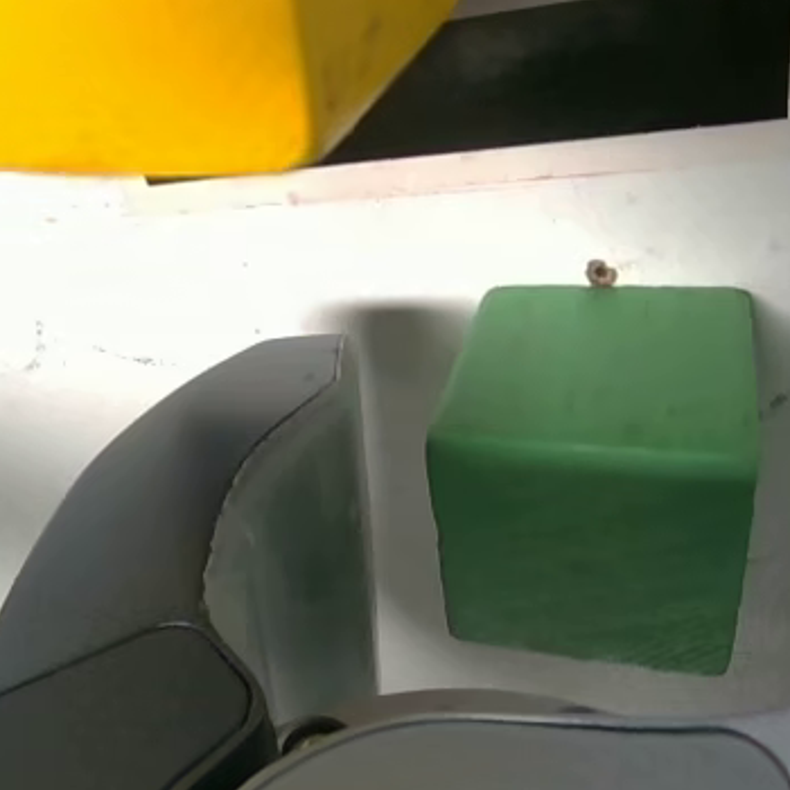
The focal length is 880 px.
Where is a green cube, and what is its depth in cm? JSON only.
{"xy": [592, 452], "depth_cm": 10.8}
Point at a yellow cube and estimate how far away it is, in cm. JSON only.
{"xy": [50, 28], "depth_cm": 4.9}
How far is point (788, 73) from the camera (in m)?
0.111
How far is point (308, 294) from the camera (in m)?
0.153
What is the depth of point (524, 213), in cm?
13.3
